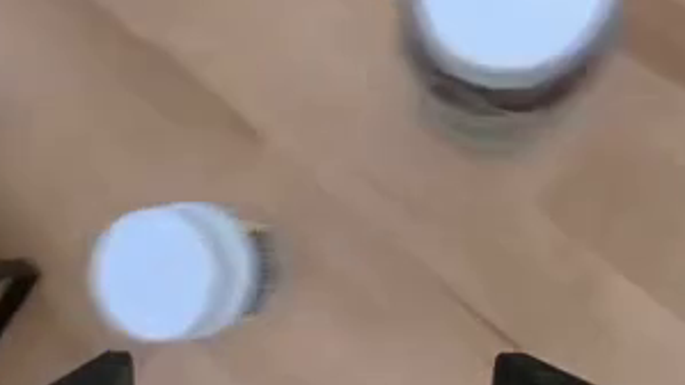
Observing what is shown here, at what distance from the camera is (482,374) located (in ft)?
1.015

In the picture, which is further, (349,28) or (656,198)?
(349,28)

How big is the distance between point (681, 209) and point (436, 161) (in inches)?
3.71

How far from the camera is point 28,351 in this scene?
34.1 centimetres

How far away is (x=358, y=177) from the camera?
0.323m

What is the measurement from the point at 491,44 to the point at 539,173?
0.394 ft

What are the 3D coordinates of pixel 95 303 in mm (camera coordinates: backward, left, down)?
(-337, 116, 52)

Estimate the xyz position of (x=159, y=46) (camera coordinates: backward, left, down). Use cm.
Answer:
(-34.2, 8.5, -6.7)

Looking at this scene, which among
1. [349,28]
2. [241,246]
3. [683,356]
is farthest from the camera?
[349,28]

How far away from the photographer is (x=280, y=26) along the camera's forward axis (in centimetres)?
33.4

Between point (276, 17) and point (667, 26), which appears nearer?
point (667, 26)

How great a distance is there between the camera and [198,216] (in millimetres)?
244

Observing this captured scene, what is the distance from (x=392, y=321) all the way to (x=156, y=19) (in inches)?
6.82

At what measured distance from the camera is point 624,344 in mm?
303

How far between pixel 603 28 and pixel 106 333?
0.243 metres

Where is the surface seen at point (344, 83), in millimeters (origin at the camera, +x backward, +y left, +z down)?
(-328, 0, -46)

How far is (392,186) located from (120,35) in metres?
0.145

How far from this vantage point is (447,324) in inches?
12.32

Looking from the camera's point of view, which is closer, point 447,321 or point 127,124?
point 447,321

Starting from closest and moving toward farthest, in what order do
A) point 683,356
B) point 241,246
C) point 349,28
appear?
point 241,246 → point 683,356 → point 349,28

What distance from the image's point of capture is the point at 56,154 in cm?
34.6

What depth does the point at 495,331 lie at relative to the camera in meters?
0.310

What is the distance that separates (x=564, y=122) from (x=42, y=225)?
237 mm
